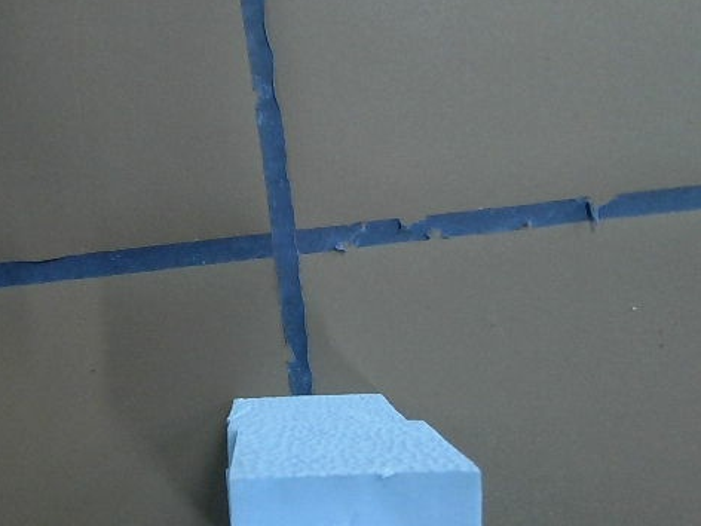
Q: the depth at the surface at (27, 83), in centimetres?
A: 26.3
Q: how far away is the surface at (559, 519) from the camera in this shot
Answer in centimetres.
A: 28.9
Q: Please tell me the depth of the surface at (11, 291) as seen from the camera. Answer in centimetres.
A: 26.3
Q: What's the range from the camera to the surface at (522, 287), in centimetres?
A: 28.7
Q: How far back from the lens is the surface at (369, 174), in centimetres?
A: 27.9
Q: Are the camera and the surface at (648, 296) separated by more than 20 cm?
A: yes
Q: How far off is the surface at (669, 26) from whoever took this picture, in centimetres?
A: 29.3
